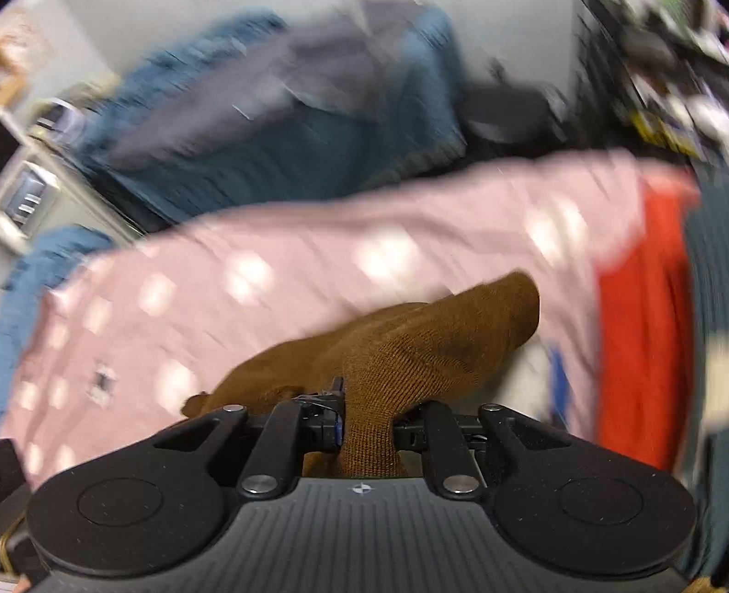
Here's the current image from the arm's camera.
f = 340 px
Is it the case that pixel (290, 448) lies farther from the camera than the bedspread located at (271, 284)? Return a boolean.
False

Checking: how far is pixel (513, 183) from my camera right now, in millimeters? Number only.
356

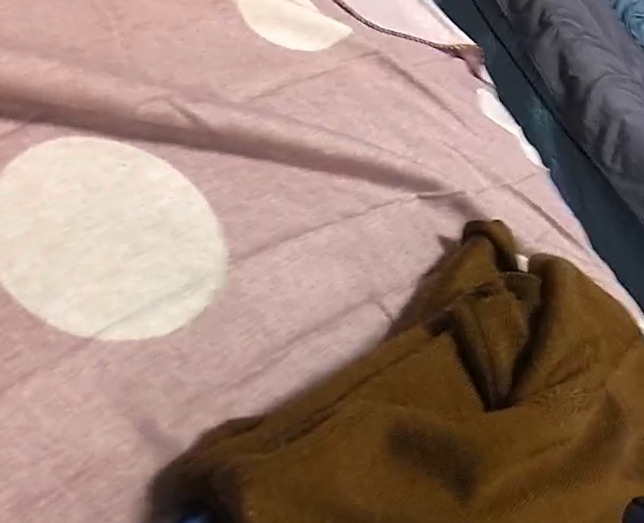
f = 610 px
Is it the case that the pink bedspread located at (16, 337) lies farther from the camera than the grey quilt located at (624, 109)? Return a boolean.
False

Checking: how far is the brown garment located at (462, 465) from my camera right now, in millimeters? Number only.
158

